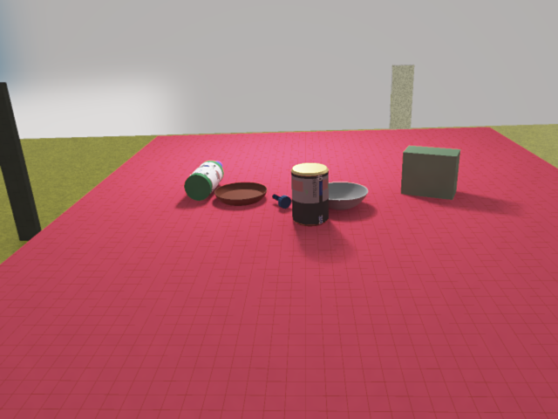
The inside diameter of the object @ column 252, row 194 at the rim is 4.6 in.
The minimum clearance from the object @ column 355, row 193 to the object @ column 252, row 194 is 4.4 in.
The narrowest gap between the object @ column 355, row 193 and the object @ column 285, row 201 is 2.0 in.
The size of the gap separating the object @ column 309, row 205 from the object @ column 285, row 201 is 1.8 in.
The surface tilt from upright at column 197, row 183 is 0°.
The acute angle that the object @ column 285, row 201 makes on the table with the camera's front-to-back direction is 31°.
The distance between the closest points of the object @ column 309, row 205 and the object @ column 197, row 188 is 8.6 in.
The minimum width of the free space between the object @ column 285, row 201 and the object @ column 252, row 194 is 0.8 in.
